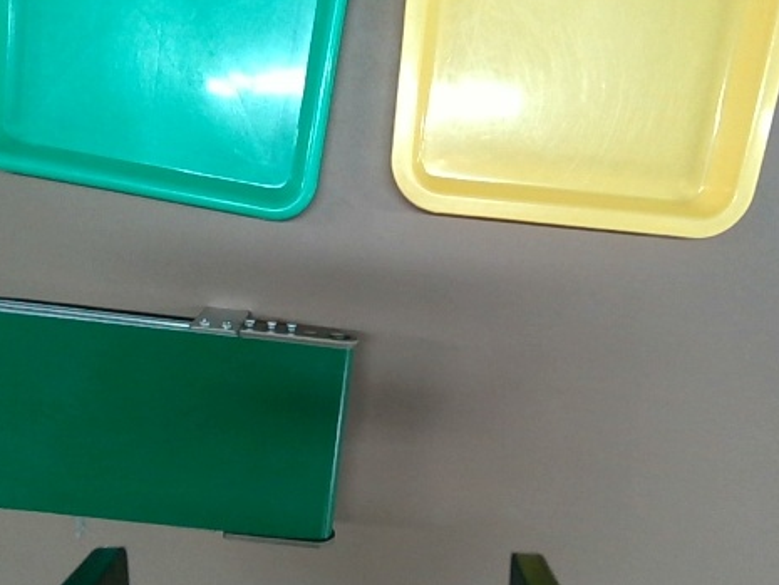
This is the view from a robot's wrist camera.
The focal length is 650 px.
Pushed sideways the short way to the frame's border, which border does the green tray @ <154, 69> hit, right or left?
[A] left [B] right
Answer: A
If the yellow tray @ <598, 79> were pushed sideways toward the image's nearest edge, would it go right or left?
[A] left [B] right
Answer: B
